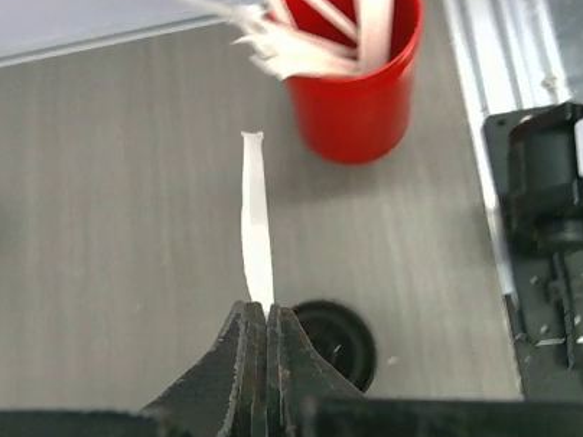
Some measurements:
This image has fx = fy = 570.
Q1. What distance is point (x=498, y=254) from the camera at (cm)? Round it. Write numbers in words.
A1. Forty-eight centimetres

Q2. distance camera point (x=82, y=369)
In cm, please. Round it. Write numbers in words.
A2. Fifty-one centimetres

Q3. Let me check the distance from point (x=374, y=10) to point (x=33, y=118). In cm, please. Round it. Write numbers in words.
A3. Thirty-eight centimetres

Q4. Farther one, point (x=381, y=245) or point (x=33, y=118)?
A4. Point (x=33, y=118)

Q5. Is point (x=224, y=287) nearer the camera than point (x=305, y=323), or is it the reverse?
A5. Point (x=305, y=323)

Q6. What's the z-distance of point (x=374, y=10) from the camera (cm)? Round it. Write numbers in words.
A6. Forty-one centimetres

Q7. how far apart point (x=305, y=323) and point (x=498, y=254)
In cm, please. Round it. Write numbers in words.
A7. Eighteen centimetres

